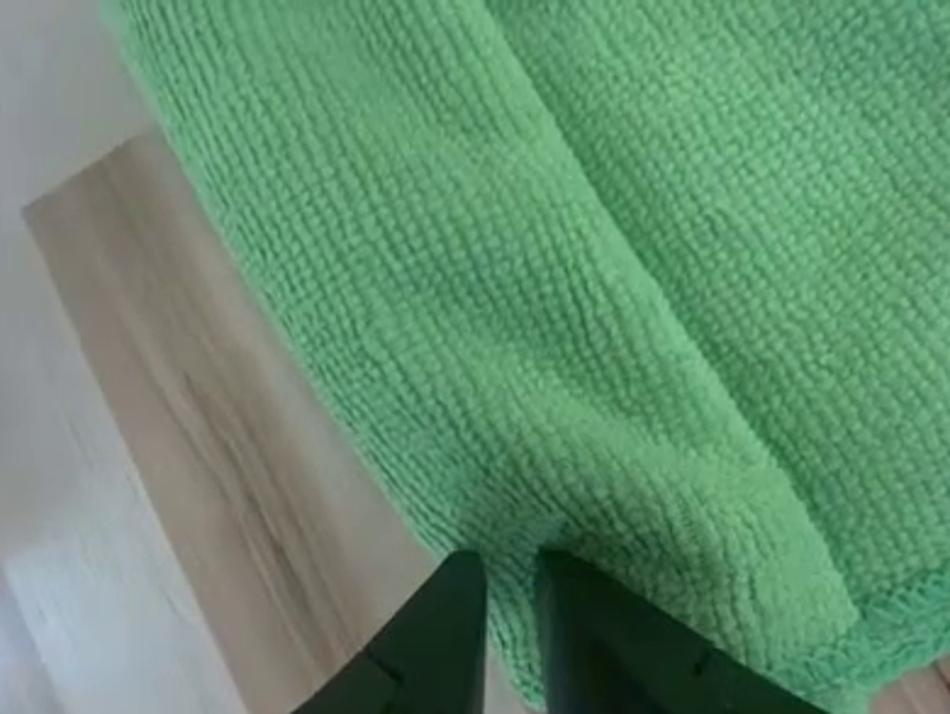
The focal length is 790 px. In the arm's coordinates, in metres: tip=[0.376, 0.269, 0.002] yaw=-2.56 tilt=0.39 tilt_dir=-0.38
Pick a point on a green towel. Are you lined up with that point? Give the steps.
Green towel: at (727, 271)
Going straight down, the gripper lands at: (516, 573)
Gap right in the image: about 0.029 m
Gap up in the image: about 0.042 m
Image right, in the arm's axes = (cos(yaw), sin(yaw)) = (cos(-2.56), sin(-2.56)) = (-0.836, -0.549)
Image up, in the arm's axes = (-sin(yaw), cos(yaw)) = (0.549, -0.836)
Move = gap right * image right + gap up * image up = 0.029 * (-0.836, -0.549) + 0.042 * (0.549, -0.836) = (-0.001, -0.051) m
New position = tip + move = (0.376, 0.269) + (-0.001, -0.051) = (0.375, 0.218) m
Length of the move = sqrt((-0.001)^2 + (-0.051)^2) = 0.051 m
Lined up (within 0.02 m)? 0.051 >= 0.02, so no
